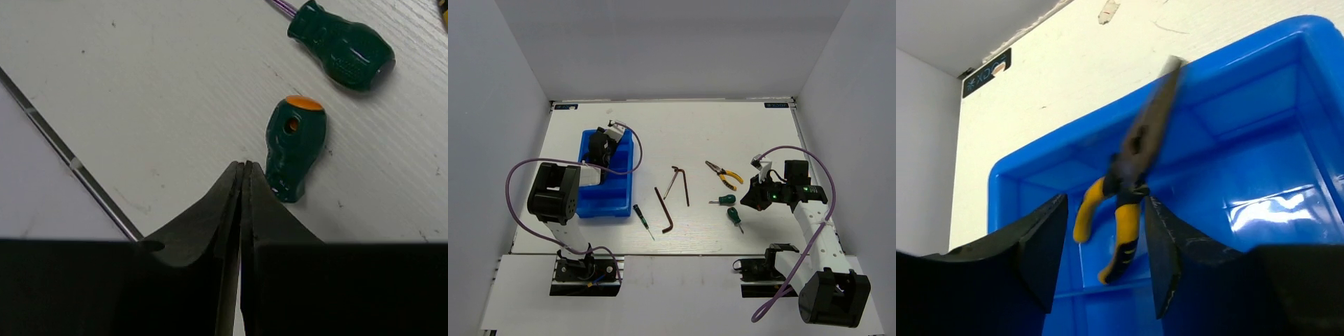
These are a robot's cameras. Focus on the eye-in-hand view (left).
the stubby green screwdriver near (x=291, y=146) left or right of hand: right
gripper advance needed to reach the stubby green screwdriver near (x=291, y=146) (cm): 5.1
